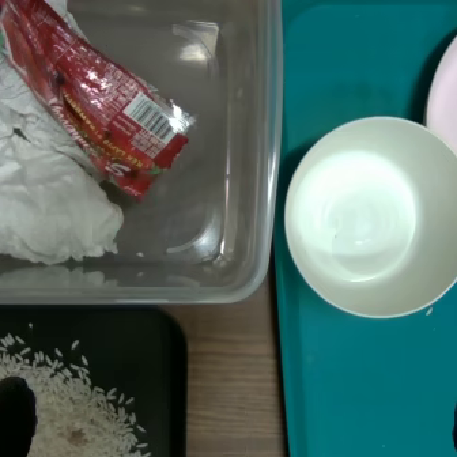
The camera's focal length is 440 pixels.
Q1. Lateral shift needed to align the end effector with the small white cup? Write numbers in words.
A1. Nine centimetres right

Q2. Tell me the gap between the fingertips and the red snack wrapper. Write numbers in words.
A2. Twenty-one centimetres

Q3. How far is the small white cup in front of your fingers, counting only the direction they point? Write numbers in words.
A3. Twenty-one centimetres

